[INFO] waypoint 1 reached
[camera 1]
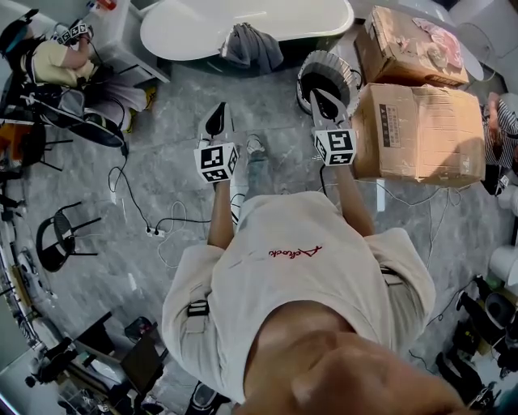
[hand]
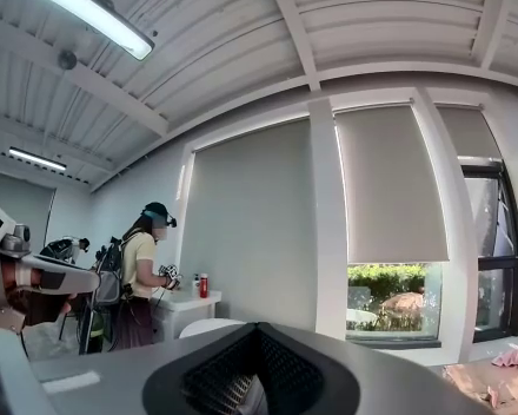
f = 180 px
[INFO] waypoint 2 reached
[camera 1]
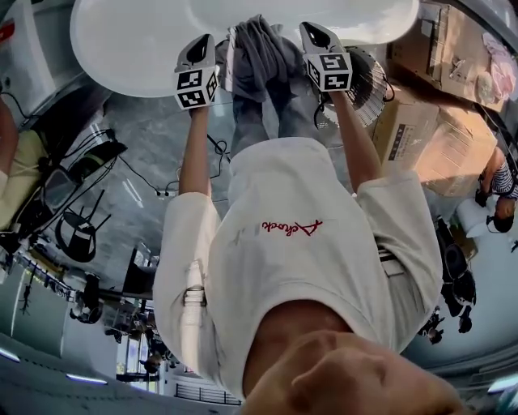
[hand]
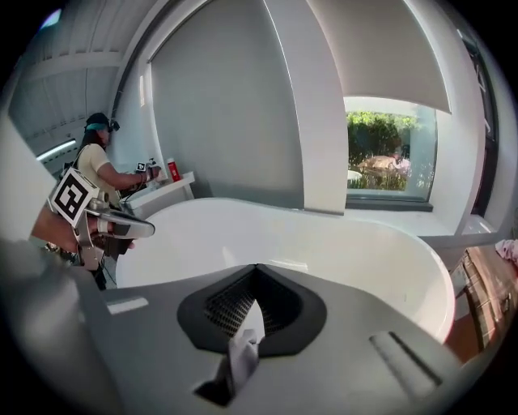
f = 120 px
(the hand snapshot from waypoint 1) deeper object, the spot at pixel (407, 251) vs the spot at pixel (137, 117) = spot at pixel (137, 117)
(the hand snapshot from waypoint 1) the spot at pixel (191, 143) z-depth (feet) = 7.2
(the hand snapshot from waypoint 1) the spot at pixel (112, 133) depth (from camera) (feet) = 7.4
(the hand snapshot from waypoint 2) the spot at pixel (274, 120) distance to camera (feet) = 2.0
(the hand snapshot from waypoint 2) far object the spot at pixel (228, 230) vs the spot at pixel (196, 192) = spot at pixel (196, 192)
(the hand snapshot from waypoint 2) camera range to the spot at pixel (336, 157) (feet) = 1.5
